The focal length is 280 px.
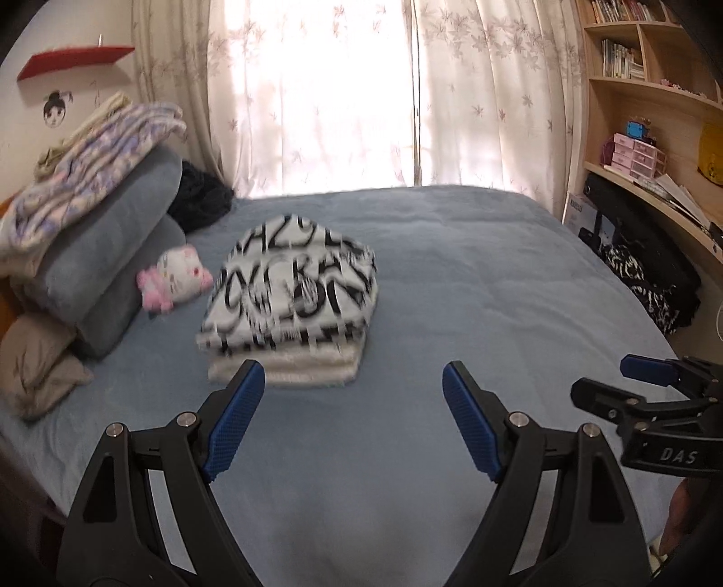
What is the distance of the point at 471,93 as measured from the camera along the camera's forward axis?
4.038 ft

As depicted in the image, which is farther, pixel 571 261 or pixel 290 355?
pixel 571 261

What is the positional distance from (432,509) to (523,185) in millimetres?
1793

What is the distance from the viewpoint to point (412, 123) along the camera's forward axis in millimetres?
1416

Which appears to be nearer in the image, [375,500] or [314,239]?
[375,500]

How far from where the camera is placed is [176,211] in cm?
123.7

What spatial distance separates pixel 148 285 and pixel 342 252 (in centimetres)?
70.0

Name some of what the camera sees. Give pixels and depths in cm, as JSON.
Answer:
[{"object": "blue bed", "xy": [475, 280], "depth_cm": 83.0}, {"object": "dark garment", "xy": [201, 203], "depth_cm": 135.9}]

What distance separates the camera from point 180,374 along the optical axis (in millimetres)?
594

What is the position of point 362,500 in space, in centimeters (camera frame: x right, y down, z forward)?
(0.9, 35.9, 37.0)

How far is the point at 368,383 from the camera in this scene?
57.6 cm

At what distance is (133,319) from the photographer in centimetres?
79.3

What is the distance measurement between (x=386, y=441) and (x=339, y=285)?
0.334m

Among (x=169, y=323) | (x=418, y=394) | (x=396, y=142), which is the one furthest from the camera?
(x=396, y=142)

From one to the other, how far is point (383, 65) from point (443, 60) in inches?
14.02

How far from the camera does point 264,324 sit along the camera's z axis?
0.538 metres

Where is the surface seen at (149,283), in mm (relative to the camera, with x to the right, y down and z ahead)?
(-729, -17, 775)

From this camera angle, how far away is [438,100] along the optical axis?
130.1 cm
